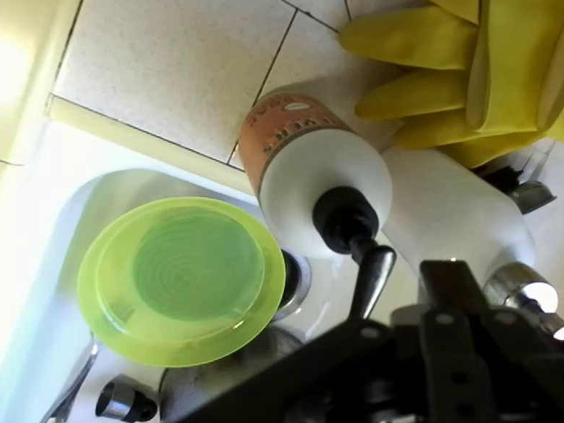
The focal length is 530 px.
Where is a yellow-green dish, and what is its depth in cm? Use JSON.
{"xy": [181, 280], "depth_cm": 51.7}
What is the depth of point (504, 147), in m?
0.368
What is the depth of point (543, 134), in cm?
38.1
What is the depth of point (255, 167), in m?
0.277
